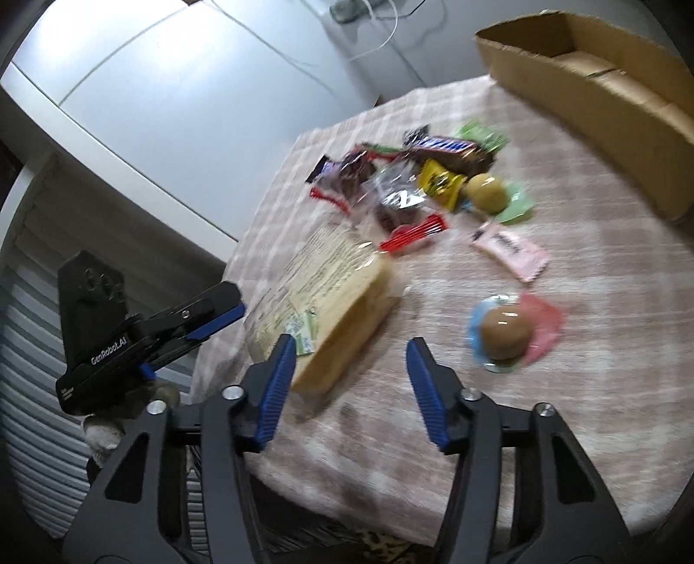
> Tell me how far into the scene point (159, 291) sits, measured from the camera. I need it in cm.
Point (159, 291) sits about 37.2 cm away.
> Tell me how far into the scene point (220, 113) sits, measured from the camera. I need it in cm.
Point (220, 113) sits about 33.6 cm away.
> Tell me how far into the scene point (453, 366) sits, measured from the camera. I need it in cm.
Point (453, 366) sits about 12.1 cm away.
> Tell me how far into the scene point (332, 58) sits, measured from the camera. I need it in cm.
Point (332, 58) sits about 51.5 cm away.
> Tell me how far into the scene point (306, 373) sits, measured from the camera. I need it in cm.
Point (306, 373) sits about 14.2 cm away.
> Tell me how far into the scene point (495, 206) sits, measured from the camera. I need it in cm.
Point (495, 206) sits about 14.3 cm away.
